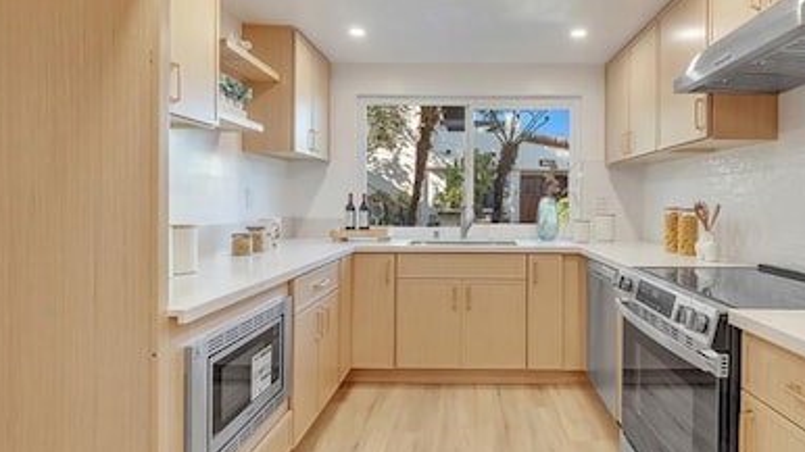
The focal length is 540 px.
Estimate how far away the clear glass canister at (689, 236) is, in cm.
311.7
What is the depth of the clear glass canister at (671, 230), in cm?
323.8
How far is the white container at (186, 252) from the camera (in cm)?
205.5
